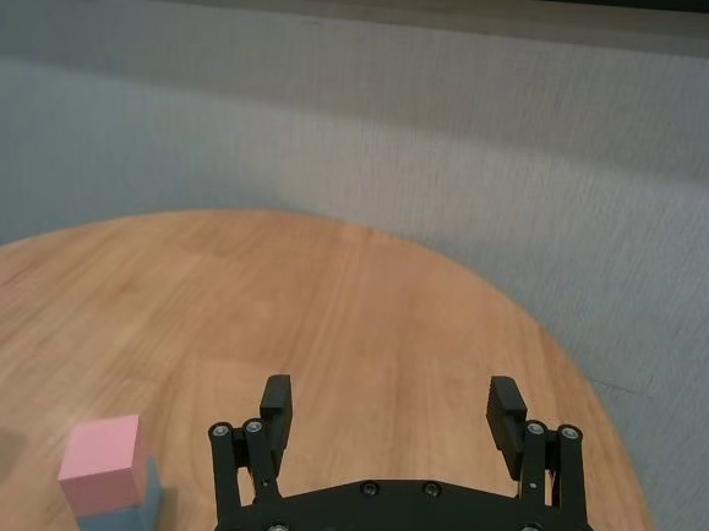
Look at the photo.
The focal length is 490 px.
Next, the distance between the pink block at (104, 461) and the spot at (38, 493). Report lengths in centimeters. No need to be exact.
I get 9 cm.

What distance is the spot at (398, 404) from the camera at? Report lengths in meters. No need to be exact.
That's 0.33 m.

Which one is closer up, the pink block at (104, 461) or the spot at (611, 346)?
Closer: the pink block at (104, 461)

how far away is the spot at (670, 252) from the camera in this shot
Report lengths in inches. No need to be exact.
Approximately 17 in.

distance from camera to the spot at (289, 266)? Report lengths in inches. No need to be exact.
19 in or so.

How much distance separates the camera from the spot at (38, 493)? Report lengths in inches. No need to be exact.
Close to 10 in.

